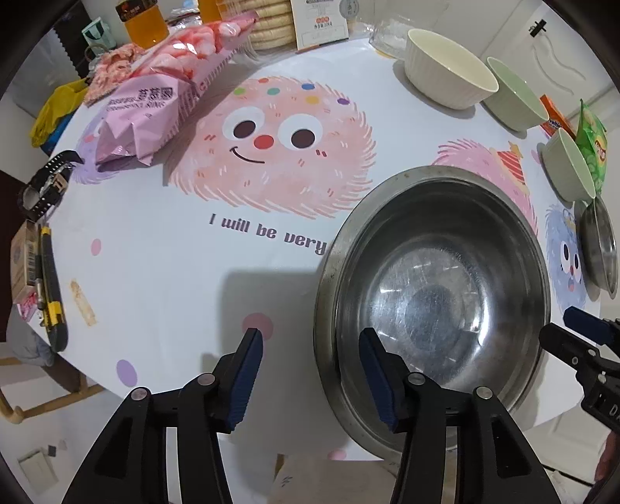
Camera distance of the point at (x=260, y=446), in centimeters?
about 14.4cm
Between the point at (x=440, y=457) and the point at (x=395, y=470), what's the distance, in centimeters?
about 16.2cm
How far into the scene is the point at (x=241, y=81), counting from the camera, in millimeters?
about 178mm
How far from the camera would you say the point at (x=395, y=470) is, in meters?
about 0.142m
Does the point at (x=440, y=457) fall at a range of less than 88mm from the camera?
yes
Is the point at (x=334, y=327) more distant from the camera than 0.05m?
yes
